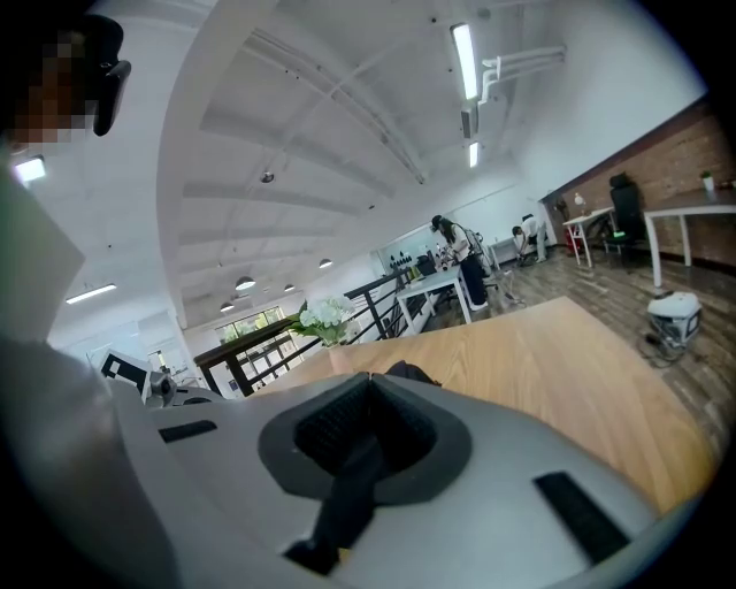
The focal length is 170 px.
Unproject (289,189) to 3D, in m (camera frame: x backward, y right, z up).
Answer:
(-3.425, -1.838, 2.291)

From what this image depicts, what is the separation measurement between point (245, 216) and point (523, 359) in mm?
4938

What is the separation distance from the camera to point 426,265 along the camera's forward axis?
352.6 centimetres

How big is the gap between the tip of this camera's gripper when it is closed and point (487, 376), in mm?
320

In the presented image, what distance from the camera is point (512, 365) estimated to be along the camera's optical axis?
271 millimetres

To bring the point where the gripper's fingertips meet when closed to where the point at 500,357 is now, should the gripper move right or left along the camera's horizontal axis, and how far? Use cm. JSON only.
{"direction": "right", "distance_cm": 29.2}

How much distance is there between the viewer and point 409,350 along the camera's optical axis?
0.560m

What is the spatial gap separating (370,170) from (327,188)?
3.915ft

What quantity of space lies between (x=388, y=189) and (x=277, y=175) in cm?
344.2

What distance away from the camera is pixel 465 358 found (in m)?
0.378

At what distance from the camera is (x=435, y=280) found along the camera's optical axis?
7.148 feet

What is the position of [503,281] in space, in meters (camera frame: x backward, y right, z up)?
(-3.093, 2.775, 0.174)

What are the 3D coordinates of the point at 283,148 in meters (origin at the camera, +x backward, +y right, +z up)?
(-2.194, -1.410, 2.298)

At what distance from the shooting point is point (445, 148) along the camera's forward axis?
11.195 ft

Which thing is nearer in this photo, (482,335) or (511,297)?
(482,335)

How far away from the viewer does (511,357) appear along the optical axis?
0.293 meters

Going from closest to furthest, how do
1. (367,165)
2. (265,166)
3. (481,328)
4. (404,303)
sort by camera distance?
(481,328) → (404,303) → (265,166) → (367,165)

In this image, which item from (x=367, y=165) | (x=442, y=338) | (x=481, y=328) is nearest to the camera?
(x=481, y=328)

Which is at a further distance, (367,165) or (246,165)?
(367,165)

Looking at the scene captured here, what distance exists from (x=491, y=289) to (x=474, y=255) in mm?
1103

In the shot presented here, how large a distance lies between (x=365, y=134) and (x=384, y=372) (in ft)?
12.443

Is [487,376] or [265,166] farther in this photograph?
[265,166]

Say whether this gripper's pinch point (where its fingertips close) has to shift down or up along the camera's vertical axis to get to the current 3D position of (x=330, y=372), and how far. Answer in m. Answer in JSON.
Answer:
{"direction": "down", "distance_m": 0.270}

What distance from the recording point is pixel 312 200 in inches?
165.77

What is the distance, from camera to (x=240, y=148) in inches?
73.47

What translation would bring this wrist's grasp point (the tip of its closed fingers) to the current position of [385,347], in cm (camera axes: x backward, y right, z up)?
(-56.3, 7.1, -18.0)

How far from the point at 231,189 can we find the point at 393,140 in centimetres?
330.0
